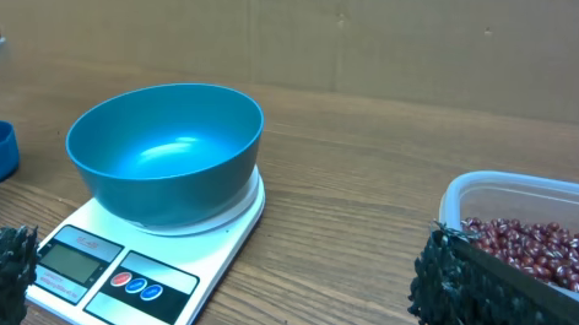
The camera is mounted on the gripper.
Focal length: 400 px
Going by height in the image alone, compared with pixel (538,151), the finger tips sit lower.
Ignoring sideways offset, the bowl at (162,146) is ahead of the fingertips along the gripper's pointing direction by 28.7 centimetres.
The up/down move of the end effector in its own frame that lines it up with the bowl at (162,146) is 14.2 centimetres down.
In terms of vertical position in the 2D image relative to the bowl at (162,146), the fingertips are further down.
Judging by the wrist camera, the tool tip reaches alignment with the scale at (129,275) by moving down.
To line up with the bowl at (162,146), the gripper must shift left.
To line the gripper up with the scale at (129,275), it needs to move 7.8 centimetres to the left.
